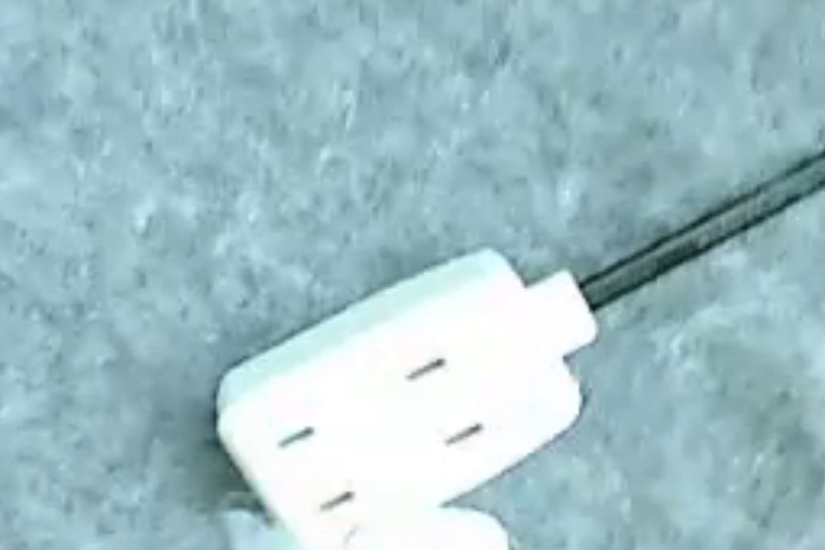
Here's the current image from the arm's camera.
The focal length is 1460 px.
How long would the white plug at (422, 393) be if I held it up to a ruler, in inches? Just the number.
2.3
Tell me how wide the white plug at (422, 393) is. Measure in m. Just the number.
0.032
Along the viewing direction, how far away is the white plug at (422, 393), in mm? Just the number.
212
